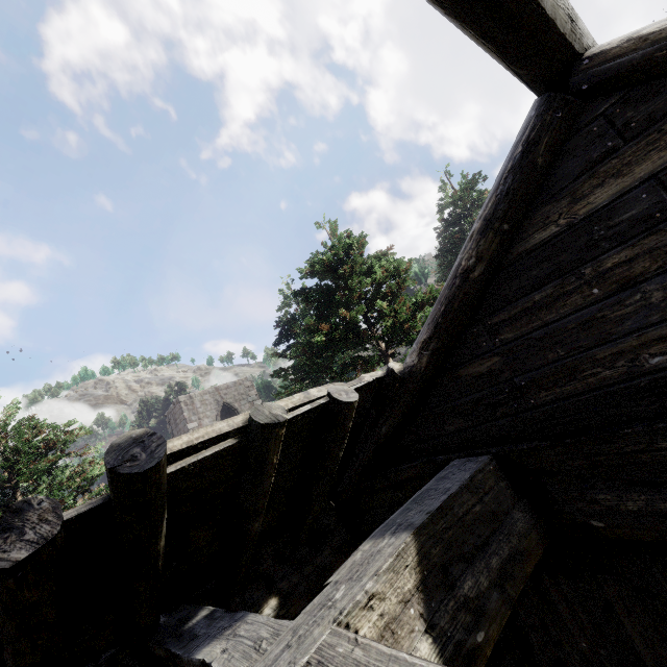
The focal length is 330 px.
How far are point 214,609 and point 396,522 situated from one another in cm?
162

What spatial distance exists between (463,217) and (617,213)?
1704 cm

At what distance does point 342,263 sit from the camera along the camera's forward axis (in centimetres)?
1059

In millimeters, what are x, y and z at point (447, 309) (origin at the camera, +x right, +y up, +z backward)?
(1096, 235, -3203)

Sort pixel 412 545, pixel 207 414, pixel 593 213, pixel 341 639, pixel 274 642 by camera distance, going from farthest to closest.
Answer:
pixel 207 414 > pixel 593 213 > pixel 412 545 > pixel 274 642 > pixel 341 639

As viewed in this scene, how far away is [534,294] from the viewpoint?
2832 millimetres

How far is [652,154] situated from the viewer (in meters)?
2.25

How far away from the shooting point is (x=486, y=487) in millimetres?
2680

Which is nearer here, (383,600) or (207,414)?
(383,600)

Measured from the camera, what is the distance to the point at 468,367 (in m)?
3.30

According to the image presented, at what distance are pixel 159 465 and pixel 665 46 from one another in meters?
3.86

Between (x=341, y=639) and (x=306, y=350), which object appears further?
(x=306, y=350)

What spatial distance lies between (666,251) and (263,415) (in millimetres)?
2975

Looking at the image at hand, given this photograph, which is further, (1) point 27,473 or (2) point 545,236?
(1) point 27,473

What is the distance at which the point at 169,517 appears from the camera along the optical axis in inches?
92.6

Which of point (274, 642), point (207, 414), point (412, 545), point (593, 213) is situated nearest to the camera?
point (274, 642)

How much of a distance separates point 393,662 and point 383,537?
3.32ft

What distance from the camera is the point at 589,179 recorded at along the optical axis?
2.50 m

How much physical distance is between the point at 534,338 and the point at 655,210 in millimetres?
1157

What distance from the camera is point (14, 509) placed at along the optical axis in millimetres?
1496

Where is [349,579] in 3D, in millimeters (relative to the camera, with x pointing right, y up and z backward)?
(91, -1396, -1889)

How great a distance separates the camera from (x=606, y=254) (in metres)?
2.47

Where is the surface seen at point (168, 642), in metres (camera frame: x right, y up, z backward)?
(-1.19, -2.22, -2.40)
